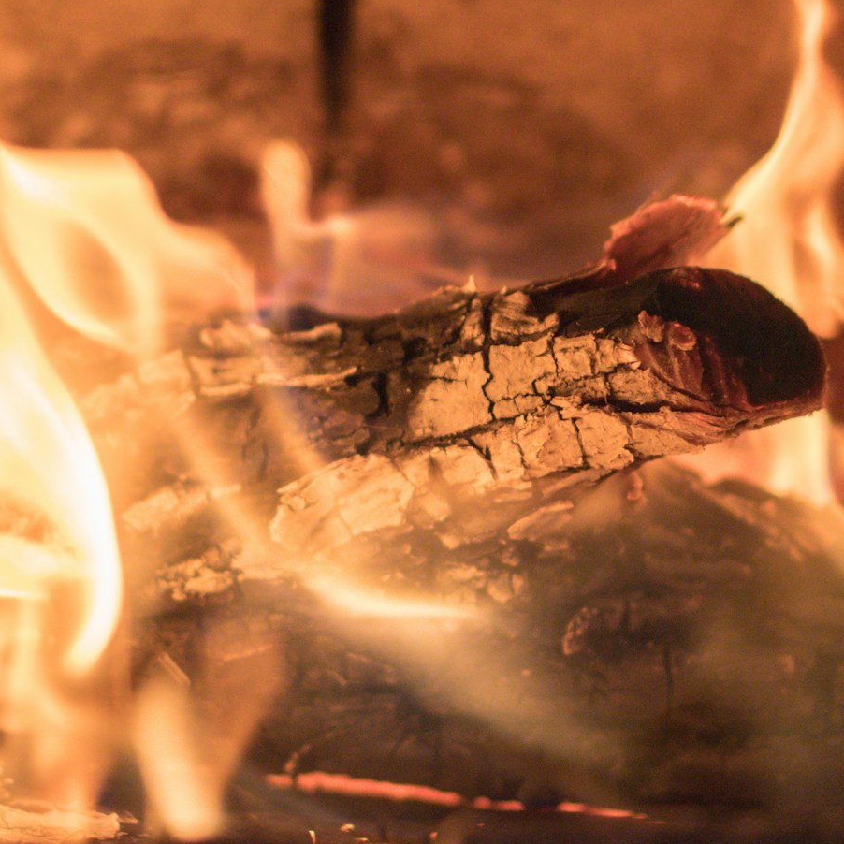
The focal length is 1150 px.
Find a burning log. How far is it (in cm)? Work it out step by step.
Position in the image: (455, 396)
Edges: (116, 472), (800, 320)
Span in the image = √((800 - 116)² + (472 - 320)²) = 701 px
True span ≈ 22.0 cm
Distance = focal length · true span / span in the image = 1150 · 22.0 / 701 = 36.1 cm
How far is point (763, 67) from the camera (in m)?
0.509
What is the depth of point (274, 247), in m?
0.528
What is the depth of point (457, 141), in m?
0.519
